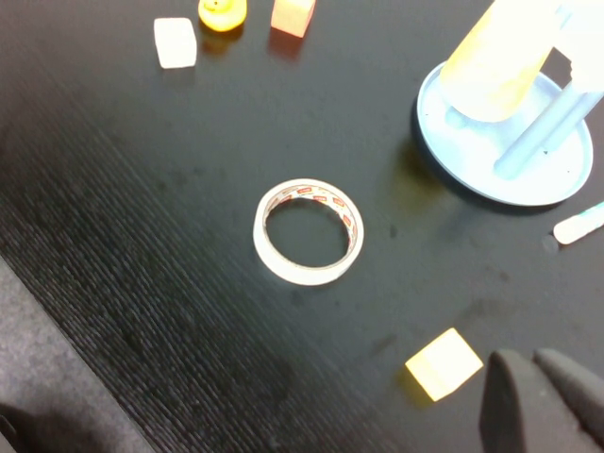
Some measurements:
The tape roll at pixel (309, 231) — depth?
about 49.6 centimetres
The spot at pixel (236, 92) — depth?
about 54.7 centimetres
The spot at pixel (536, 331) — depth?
about 49.8 centimetres
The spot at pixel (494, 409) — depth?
about 10.7 centimetres
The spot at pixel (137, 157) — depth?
about 49.1 centimetres
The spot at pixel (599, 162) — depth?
about 62.0 centimetres
